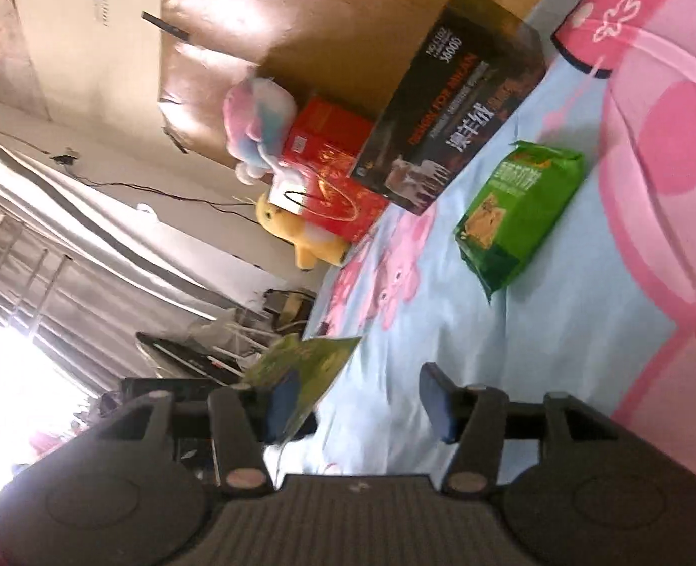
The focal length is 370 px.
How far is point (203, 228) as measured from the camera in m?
0.94

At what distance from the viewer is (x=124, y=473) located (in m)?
0.05

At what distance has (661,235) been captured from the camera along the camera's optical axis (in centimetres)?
8.4

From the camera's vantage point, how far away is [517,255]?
0.15m

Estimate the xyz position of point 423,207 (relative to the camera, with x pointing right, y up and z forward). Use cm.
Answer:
(7.3, 7.4, 35.4)

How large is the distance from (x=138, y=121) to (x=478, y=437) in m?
1.00

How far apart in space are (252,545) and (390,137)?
0.31m

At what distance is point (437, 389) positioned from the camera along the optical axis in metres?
0.10

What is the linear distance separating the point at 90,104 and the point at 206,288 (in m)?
0.74

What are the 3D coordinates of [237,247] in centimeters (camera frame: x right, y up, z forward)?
(-29.1, 9.4, 95.0)

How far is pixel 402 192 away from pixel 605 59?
231 mm

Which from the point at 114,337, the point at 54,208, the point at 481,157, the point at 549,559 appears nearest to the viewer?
the point at 549,559

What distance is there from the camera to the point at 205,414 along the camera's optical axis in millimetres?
85

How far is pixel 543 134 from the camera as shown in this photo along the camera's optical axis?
17.9 centimetres

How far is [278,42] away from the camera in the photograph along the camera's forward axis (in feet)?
1.63

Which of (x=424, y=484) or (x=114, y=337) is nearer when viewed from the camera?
(x=424, y=484)

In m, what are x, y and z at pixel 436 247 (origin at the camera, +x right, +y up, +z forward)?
(0.067, 0.027, 0.280)

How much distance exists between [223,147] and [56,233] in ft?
3.64

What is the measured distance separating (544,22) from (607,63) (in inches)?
6.46

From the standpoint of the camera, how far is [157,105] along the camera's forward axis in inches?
27.83

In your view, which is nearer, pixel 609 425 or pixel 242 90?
pixel 609 425

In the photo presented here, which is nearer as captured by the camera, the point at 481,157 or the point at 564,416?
the point at 564,416

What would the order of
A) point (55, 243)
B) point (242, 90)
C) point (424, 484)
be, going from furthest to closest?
point (55, 243) → point (242, 90) → point (424, 484)
